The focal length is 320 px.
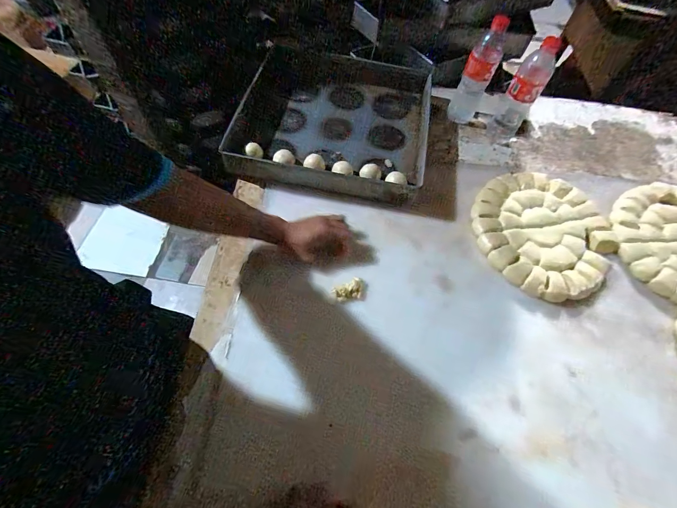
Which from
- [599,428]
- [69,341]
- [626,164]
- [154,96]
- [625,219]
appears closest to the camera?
[69,341]

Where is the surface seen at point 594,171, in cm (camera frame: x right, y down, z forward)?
(62.8, -20.1, 78.2)

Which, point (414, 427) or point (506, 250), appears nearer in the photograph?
point (414, 427)

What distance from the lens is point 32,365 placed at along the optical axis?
394mm

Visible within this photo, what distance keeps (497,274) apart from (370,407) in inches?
13.29

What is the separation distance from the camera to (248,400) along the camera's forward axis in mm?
484

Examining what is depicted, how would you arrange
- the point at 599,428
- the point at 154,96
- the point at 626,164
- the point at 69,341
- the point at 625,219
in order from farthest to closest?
the point at 626,164, the point at 625,219, the point at 154,96, the point at 599,428, the point at 69,341

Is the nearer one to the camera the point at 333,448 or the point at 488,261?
the point at 333,448

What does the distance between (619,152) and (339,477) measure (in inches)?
39.09

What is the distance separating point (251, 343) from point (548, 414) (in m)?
0.478

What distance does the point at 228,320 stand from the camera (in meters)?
0.539

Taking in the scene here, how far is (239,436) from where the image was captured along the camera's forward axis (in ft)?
1.489

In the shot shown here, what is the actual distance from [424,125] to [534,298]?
493 millimetres

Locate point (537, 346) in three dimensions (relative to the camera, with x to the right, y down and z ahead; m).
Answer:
(0.336, 0.156, 0.538)

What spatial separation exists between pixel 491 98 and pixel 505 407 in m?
0.771

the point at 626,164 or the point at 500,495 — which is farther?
the point at 626,164

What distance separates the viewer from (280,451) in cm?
44.9

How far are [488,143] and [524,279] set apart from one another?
0.388m

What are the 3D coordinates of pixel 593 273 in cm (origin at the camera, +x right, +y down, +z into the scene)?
(47.2, 3.6, 58.9)

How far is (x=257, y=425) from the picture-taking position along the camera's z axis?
1.527 feet

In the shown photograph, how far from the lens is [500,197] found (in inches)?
26.53

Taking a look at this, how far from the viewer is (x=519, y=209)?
0.662 m

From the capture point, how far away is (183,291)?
5.221 ft
